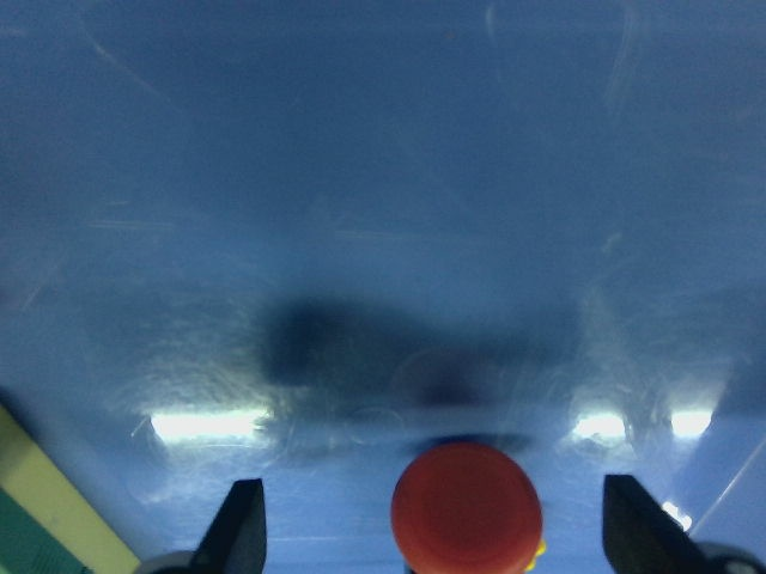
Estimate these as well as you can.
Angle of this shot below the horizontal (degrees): 51
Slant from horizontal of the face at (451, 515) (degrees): 80
